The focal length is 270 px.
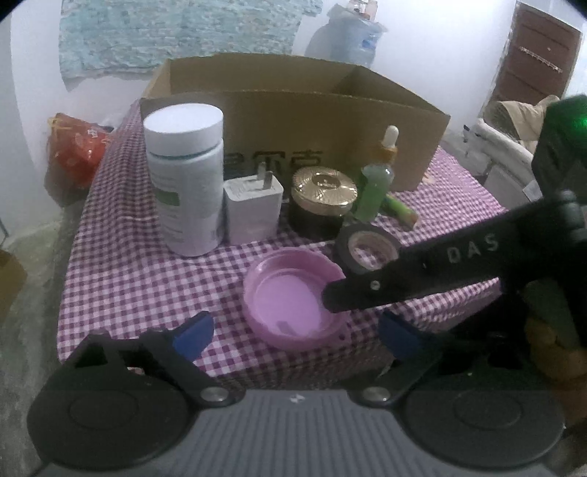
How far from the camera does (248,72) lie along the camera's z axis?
1.141 feet

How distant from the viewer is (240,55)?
0.325 metres

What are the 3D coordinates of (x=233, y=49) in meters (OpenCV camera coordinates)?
(-0.333, -1.057, 1.139)

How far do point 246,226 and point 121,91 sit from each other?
140.2 centimetres

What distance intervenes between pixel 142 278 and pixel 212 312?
0.225ft

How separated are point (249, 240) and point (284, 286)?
2.18 inches

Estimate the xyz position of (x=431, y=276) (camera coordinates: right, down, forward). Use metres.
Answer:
(0.069, 0.013, 0.129)

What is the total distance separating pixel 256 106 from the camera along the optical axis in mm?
195

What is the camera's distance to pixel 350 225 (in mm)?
266

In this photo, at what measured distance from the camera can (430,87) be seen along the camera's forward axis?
183.9cm

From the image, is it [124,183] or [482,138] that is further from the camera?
[482,138]

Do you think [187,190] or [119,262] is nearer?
[187,190]

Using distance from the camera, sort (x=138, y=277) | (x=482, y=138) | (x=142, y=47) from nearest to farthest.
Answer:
(x=138, y=277), (x=482, y=138), (x=142, y=47)

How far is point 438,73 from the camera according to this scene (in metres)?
1.741

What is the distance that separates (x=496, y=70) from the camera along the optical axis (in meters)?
1.889

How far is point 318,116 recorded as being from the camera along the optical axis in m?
0.219

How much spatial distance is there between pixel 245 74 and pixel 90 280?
348 millimetres

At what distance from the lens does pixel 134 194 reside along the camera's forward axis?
255 millimetres

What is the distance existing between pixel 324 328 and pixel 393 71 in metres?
2.079

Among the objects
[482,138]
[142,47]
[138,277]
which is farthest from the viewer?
[142,47]

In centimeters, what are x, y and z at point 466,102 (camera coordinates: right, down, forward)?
(173.2, -151.1, 211.6)

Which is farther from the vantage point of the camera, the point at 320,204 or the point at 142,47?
the point at 142,47

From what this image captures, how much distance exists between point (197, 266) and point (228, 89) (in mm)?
293
